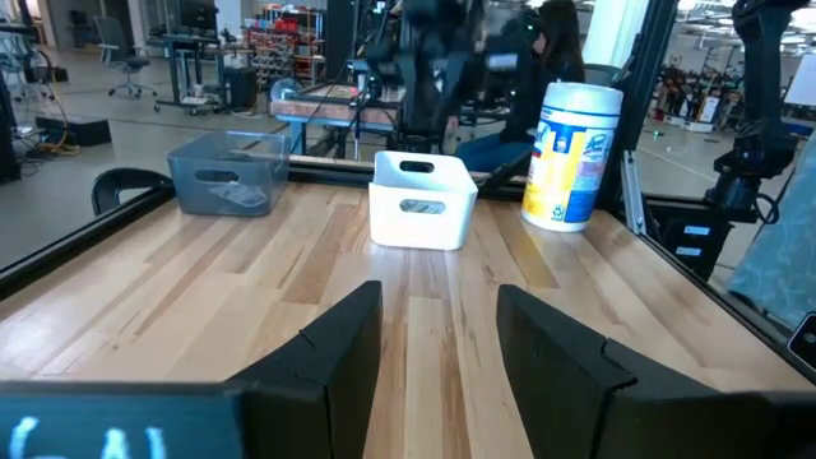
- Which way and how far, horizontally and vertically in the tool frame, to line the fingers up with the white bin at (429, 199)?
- Right 11 mm, then down 80 mm
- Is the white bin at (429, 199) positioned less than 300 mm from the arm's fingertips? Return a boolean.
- False
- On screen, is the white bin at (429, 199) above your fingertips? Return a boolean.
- True
